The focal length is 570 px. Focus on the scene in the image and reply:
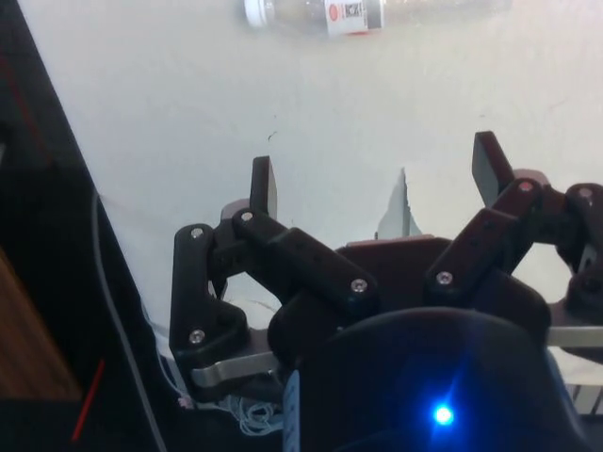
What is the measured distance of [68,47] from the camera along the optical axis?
588 mm

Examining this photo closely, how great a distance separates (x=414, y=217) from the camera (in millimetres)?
673

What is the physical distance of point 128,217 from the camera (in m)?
0.735

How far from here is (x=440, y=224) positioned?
0.707 m

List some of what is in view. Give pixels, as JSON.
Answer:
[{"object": "bottle", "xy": [377, 12]}]

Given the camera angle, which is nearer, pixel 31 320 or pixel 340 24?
pixel 340 24

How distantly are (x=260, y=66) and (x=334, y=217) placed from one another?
21.3 cm

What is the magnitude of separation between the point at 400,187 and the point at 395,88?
12.8 centimetres

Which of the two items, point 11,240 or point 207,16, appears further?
point 11,240

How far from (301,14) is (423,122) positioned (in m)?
0.172

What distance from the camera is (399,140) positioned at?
0.633 metres

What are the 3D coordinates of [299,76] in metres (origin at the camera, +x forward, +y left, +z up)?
(0.591, 0.004, 0.165)

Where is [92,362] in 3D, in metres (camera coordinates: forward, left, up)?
(1.139, 0.414, -0.248)

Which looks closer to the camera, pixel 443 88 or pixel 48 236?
pixel 443 88

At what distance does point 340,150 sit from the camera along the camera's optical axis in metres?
0.647

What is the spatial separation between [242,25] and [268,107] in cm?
9.0

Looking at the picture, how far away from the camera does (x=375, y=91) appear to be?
59.7 cm

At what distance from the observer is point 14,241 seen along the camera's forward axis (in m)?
1.459
